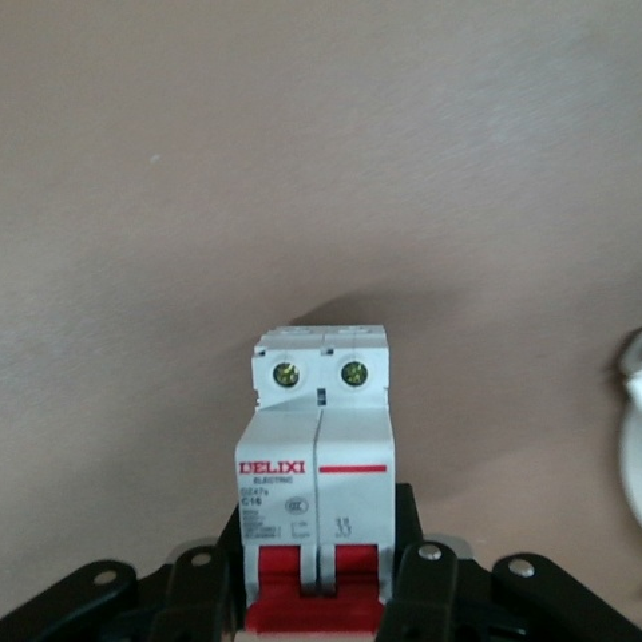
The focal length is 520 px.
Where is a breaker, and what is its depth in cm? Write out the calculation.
Pixel: (314, 448)
Edges: (239, 480), (394, 478)
Span in pixels = sqrt((394 - 239)^2 + (480 - 478)^2) = 155 px
Physical span: about 3.6 cm
Depth = focal length * physical span / span in pixels = 520 * 3.6 / 155 = 12.1 cm
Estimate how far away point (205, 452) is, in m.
0.19
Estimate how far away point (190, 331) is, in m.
0.18
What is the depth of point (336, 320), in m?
0.18
